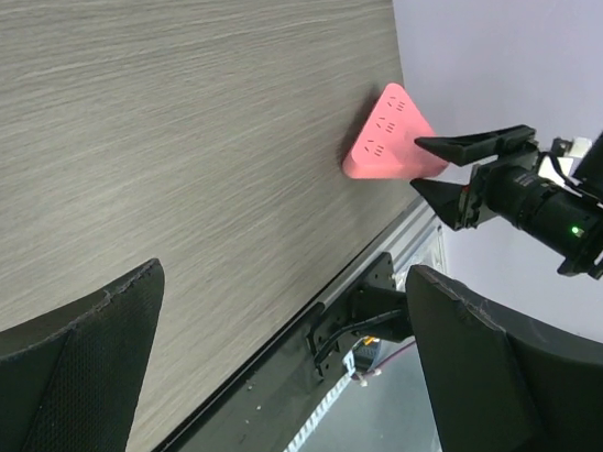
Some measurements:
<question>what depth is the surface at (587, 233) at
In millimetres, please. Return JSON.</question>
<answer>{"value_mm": 387}</answer>
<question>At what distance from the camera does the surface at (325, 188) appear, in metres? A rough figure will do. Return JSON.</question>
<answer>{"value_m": 0.50}</answer>
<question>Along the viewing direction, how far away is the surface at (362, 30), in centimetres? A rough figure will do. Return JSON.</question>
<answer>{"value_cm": 54}</answer>
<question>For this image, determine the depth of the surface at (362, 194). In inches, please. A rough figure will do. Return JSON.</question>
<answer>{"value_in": 22}</answer>
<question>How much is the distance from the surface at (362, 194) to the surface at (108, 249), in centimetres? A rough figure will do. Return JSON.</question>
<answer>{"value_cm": 35}</answer>
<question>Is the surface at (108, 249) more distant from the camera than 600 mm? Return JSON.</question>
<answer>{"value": false}</answer>
